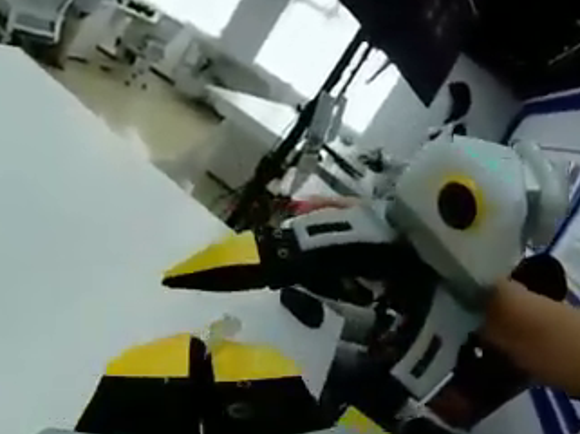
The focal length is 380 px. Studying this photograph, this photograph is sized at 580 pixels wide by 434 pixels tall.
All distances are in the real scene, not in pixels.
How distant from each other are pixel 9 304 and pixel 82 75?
3.70 meters

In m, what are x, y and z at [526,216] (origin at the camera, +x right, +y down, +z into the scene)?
(0.110, 0.004, 0.151)

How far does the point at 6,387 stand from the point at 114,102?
136.65 inches

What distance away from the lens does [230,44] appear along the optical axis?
15.224 feet

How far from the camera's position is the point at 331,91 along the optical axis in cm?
94.7

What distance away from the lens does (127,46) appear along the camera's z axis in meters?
3.98

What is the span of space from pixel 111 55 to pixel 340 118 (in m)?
3.50

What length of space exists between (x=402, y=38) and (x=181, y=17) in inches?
188.13

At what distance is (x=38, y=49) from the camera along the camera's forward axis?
8.990ft

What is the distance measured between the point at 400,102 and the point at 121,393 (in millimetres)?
4783

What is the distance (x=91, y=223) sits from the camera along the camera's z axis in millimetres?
526

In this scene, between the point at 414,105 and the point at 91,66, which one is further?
the point at 414,105

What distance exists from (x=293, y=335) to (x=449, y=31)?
0.88 metres

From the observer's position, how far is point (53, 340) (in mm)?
332

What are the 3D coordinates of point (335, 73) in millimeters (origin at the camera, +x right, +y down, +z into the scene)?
(128, -363, 939)

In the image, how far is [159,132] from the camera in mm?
3244

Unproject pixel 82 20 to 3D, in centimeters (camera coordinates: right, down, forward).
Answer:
(-185.6, -178.7, 278.5)

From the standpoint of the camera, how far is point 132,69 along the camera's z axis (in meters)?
4.02

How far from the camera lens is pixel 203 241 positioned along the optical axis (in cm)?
70.3

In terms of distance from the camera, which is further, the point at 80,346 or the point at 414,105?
the point at 414,105

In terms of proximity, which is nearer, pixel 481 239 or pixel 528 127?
pixel 481 239

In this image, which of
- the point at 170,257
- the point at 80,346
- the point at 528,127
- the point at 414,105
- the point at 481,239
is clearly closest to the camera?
the point at 481,239

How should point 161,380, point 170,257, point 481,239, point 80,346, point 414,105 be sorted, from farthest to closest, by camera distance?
1. point 414,105
2. point 170,257
3. point 80,346
4. point 481,239
5. point 161,380
